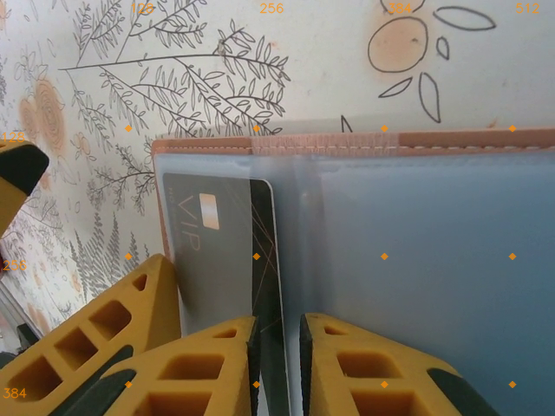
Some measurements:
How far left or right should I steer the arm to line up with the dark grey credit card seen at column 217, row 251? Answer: 0.8 in left
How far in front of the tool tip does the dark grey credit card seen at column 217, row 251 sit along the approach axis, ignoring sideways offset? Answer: ~1.1 in
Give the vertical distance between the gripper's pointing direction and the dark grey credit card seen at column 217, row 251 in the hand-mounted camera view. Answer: 0.3 in up
